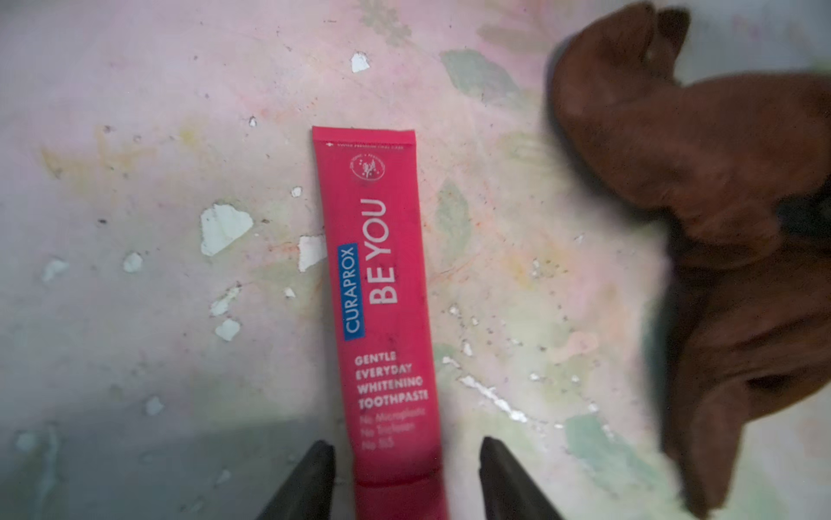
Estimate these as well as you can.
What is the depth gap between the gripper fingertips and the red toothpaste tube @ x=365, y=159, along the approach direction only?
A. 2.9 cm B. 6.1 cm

B

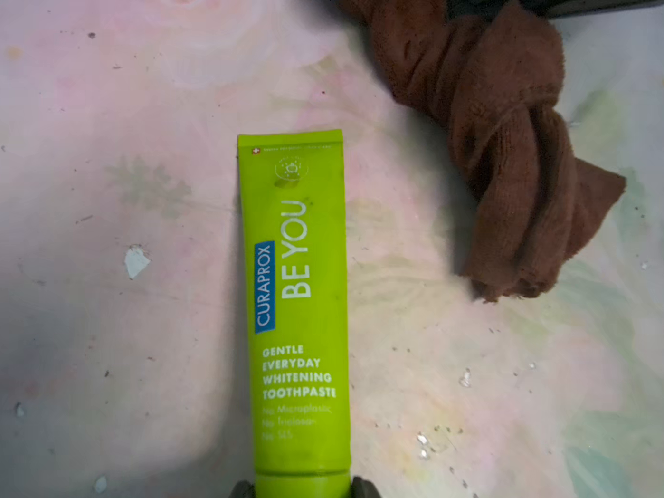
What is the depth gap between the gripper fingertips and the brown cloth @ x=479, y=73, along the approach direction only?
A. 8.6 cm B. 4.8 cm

A

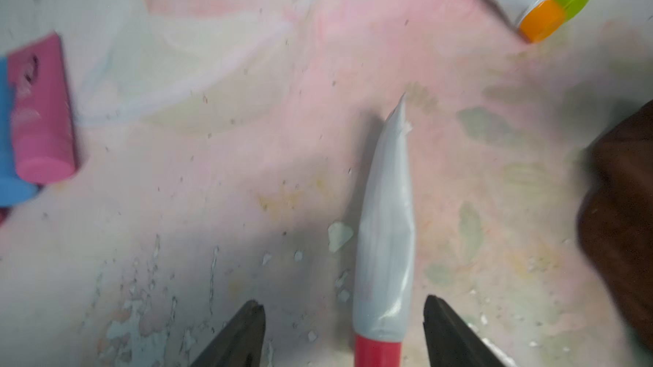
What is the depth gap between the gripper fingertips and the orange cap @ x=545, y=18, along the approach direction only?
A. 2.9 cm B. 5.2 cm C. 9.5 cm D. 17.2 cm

D

